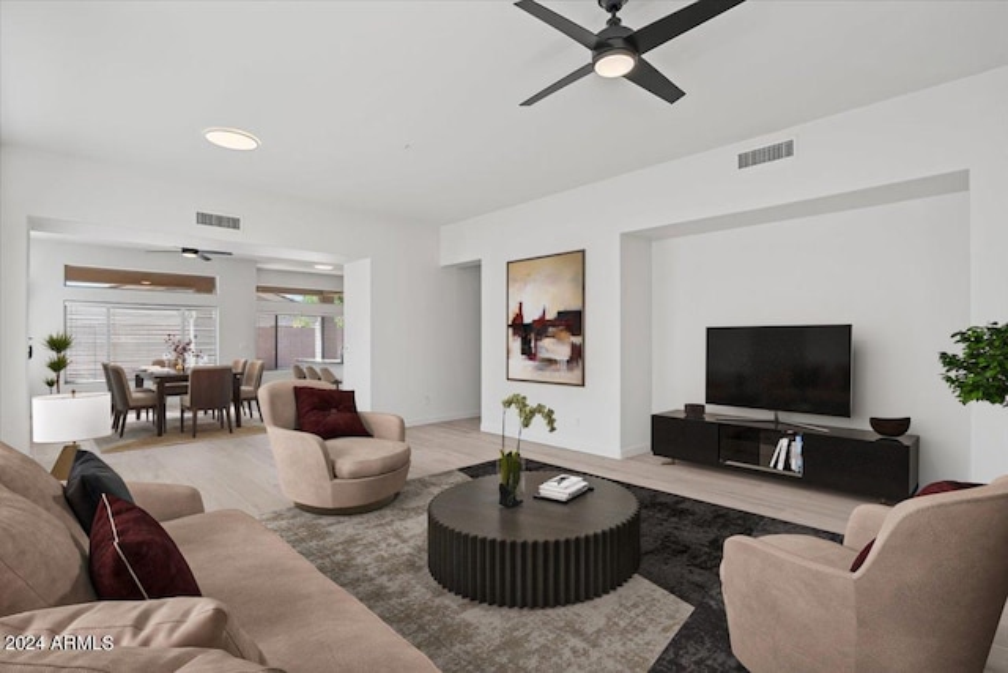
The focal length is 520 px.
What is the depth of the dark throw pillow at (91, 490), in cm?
178.5
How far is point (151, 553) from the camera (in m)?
1.17
